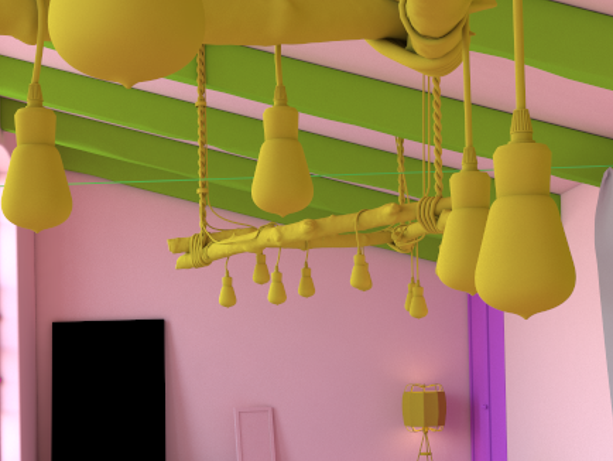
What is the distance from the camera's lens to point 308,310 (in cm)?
1300

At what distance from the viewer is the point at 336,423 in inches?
507

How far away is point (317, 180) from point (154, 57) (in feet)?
34.3

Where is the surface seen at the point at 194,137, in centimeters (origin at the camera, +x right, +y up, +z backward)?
(-84, 68, -938)

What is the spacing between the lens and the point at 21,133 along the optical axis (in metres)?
1.79

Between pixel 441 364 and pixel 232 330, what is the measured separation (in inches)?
86.8

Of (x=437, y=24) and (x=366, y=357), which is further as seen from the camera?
(x=366, y=357)

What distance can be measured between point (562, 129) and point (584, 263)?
1671 mm

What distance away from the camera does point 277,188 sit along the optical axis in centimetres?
201

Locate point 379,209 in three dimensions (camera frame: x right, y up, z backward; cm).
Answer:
(37, 10, -639)

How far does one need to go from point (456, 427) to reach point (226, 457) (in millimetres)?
2414

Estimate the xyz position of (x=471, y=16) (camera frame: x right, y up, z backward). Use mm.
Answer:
(697, 901, -5444)

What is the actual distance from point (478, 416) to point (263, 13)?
1107cm

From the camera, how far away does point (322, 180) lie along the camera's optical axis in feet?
36.9

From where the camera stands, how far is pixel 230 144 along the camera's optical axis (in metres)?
9.39

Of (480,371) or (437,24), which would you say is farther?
(480,371)

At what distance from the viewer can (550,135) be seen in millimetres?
7493

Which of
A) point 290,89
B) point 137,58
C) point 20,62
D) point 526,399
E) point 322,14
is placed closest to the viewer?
point 137,58

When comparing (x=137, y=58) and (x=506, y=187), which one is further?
(x=506, y=187)

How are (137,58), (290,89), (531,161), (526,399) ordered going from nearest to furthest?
(137,58), (531,161), (290,89), (526,399)

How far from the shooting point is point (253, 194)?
2046mm

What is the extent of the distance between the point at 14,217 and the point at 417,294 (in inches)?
204

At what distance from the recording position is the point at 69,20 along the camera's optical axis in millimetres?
787
